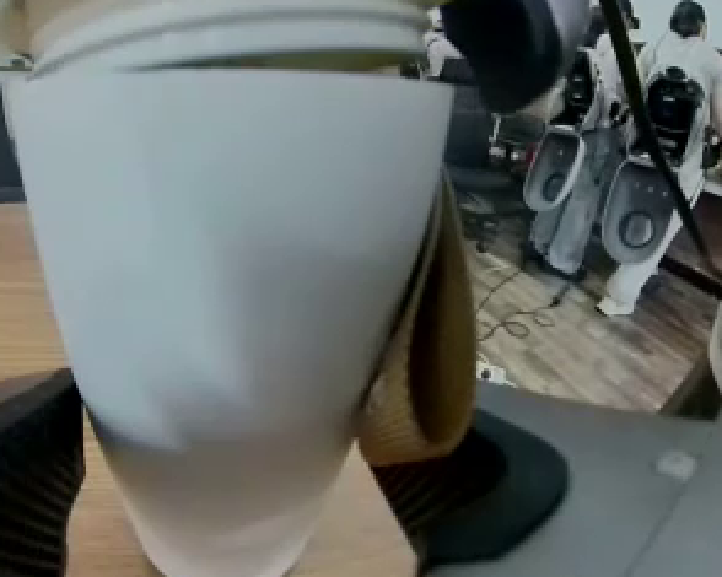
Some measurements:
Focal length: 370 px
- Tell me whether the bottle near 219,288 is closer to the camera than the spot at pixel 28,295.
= Yep
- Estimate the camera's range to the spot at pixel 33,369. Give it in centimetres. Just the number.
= 17.8
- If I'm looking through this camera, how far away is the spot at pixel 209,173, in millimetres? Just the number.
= 32
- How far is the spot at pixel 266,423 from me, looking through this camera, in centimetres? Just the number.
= 6.0
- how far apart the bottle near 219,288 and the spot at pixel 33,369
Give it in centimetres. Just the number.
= 23.6
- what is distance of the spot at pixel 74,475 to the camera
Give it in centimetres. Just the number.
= 6.9
